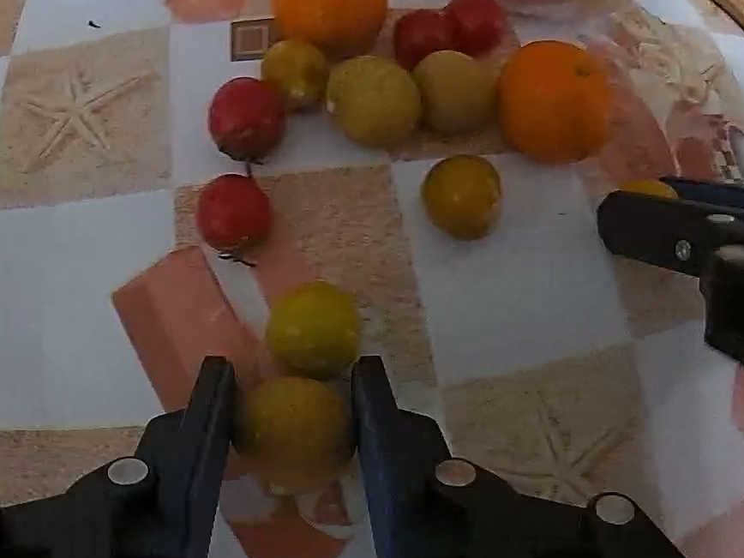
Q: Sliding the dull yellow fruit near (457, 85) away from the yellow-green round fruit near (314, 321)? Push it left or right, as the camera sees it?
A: right
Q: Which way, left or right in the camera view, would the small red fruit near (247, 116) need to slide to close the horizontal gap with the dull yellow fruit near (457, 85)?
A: right
